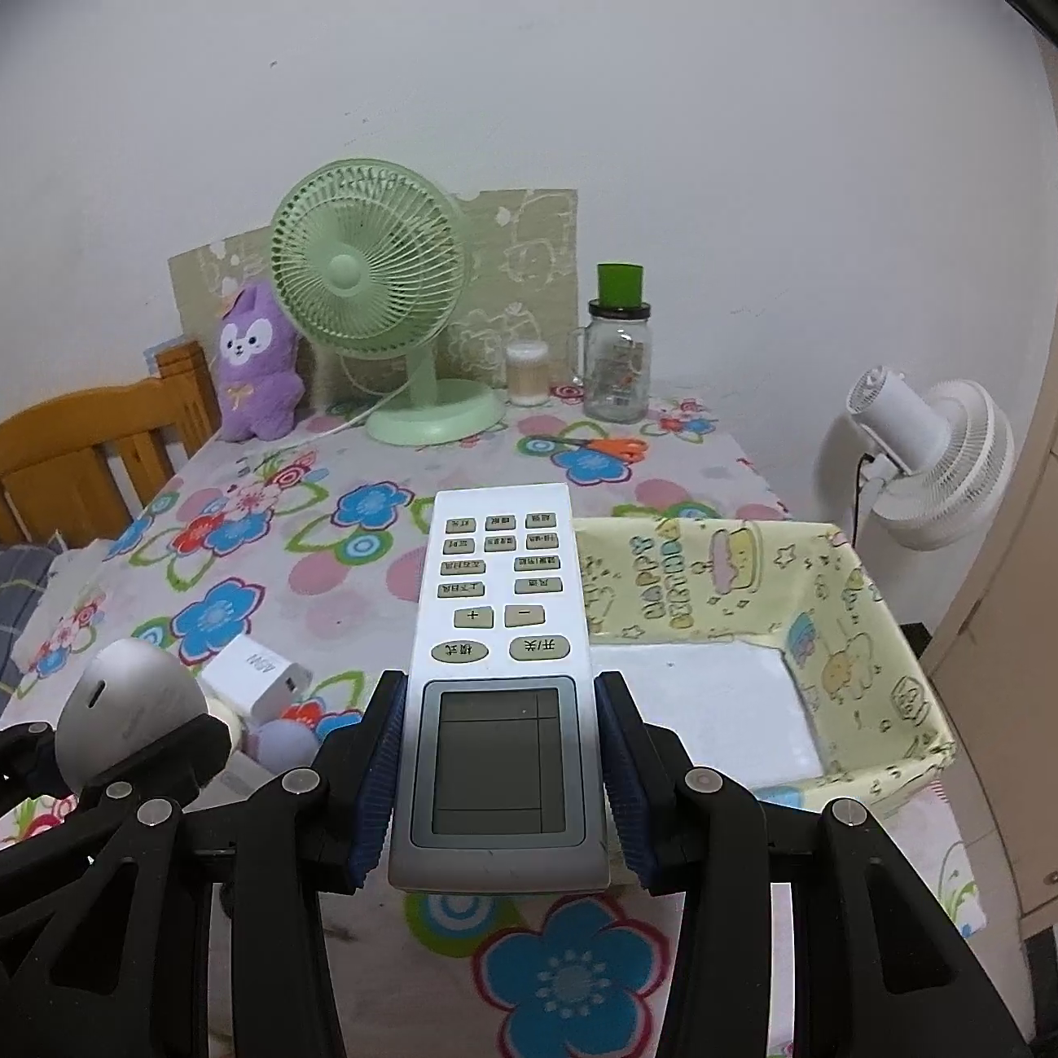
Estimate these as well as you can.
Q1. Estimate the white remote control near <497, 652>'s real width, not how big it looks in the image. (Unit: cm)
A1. 4.2

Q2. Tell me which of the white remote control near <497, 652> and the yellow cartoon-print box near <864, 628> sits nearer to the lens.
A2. white remote control

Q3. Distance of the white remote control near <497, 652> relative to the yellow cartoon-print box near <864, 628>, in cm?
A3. 19.3

